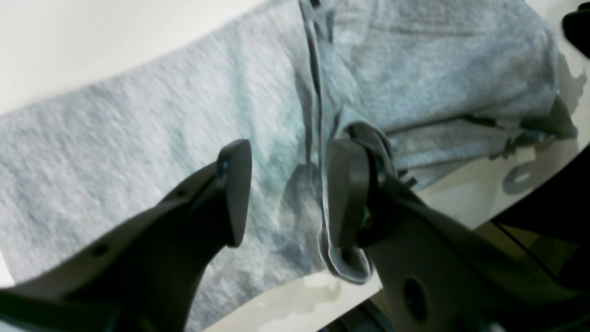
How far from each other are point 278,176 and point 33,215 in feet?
0.50

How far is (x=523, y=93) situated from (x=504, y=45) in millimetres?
42

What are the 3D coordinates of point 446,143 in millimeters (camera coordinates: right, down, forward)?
(120, -21, 205)

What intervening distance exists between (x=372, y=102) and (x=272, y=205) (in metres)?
0.11

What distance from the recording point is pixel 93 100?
15.1 centimetres

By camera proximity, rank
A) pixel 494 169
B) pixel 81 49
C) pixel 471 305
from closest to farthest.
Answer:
pixel 471 305, pixel 81 49, pixel 494 169

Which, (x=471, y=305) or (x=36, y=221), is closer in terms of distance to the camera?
(x=471, y=305)

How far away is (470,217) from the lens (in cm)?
22.4

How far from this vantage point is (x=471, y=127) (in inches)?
8.21

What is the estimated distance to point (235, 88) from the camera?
169mm

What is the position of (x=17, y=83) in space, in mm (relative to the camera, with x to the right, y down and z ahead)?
(-163, -49, 141)

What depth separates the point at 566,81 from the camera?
0.761ft

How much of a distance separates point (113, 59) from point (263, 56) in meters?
0.09

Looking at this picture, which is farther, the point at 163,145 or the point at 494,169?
the point at 494,169

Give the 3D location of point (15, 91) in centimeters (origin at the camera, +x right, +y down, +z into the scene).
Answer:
(-16.4, -4.5, 14.1)

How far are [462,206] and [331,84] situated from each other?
0.16m

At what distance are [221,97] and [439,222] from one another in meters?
0.15

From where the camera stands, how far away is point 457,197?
0.22 meters

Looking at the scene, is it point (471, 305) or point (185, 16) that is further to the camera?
point (185, 16)

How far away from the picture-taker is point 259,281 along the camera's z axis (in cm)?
18.7

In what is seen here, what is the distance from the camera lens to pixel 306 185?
182 mm

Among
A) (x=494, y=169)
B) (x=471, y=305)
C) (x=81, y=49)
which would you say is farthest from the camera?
(x=494, y=169)

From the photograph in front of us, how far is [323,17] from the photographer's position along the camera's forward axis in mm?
177
